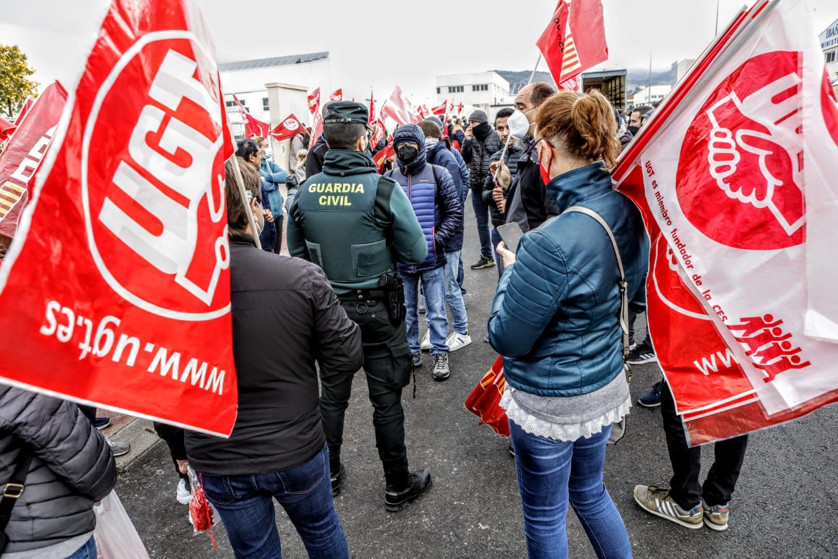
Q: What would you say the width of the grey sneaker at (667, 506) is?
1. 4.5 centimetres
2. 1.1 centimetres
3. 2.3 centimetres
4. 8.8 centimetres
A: 4.
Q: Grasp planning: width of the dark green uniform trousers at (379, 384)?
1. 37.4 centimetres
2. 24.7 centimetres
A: 1.
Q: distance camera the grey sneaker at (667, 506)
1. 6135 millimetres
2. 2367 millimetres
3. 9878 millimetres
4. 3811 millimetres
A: 2.
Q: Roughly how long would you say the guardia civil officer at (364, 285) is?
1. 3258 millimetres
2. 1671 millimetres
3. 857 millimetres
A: 2.
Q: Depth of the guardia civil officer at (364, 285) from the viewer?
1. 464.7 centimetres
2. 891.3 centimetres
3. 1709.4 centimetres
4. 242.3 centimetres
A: 4.
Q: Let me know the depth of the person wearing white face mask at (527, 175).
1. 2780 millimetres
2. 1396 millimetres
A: 1.
